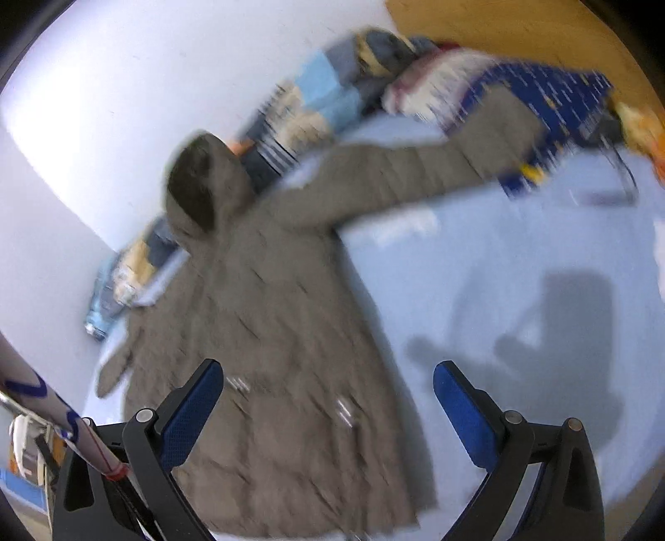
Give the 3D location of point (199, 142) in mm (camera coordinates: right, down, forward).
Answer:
(-336, -379, 525)

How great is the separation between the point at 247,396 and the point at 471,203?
36.4 centimetres

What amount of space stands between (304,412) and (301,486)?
71mm

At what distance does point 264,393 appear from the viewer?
0.246 metres

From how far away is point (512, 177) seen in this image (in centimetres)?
25.9

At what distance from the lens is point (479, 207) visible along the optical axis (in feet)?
0.910

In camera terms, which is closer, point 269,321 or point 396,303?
point 396,303

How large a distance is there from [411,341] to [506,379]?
99 millimetres

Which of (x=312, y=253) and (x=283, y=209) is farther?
(x=283, y=209)

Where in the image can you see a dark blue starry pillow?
(552, 96)

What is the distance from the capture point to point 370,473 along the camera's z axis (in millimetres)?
153

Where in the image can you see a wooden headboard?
(519,29)

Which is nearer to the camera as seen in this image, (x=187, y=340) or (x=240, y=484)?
(x=240, y=484)

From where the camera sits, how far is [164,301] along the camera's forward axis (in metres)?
0.541

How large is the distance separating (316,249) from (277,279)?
6.5 cm

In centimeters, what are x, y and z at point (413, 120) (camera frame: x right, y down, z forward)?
(19.7, -39.1, 48.0)

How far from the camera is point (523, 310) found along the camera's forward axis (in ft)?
0.613

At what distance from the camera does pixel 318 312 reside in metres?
0.269

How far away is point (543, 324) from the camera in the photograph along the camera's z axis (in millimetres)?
168
